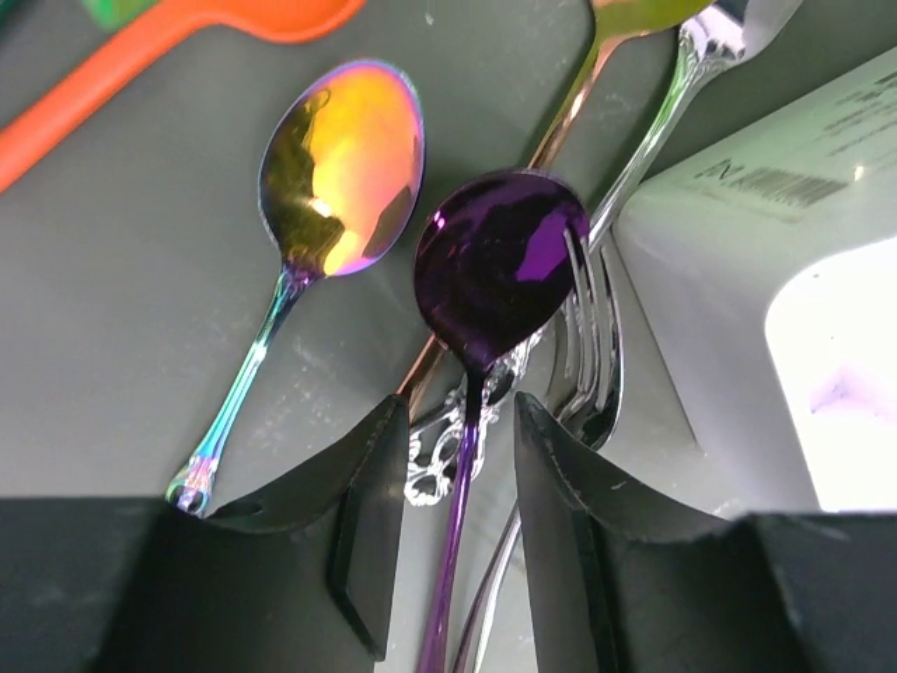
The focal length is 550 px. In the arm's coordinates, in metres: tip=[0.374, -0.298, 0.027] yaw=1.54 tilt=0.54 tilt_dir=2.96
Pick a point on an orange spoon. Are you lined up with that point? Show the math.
Orange spoon: at (170, 21)
Where the gripper would land: (457, 397)
Error right in the picture ≈ -0.059 m
Error up in the picture ≈ 0.093 m
Picture right, in the arm's axes = (cos(yaw), sin(yaw)) = (cos(1.54), sin(1.54)) = (0.031, 1.000)
Picture up, in the arm's axes = (-sin(yaw), cos(yaw)) = (-1.000, 0.031)
Move = error right · picture right + error up · picture up = -0.059 · (0.031, 1.000) + 0.093 · (-1.000, 0.031) = (-0.095, -0.056) m
Goal = tip + move = (0.374, -0.298) + (-0.095, -0.056) = (0.279, -0.354) m
Distance to move = √((-0.095)² + (-0.056)²) = 0.110 m
Lined up (within 0.02 m)? 0.110 ≥ 0.02, so no
